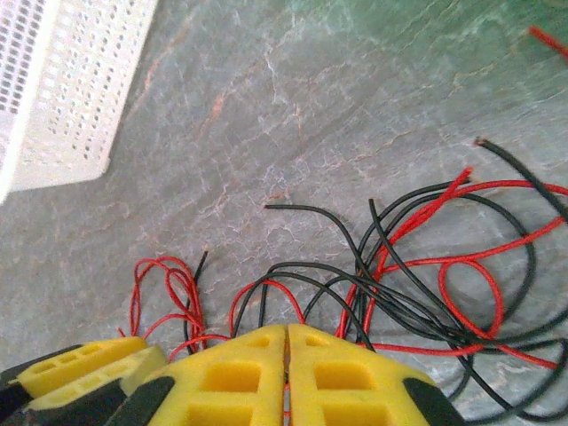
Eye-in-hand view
What's the range from the camera to the point at (427, 107) (m)?

0.210 m

what is the distance from camera to the point at (124, 24) minus the distance to the point at (292, 160)
I need it in m.

0.069 m

Which is further into the scene, the point at (204, 209) or the point at (481, 117)?

the point at (204, 209)

How far is the point at (274, 96) from me, looking through this camera (m)?

0.273 m

Where along the depth axis is the point at (415, 99), counting from the camera (m)?

0.214 m

I need the actual distance from the point at (415, 99) to the point at (427, 107), not the on-screen one. I need it in m.

0.009 m

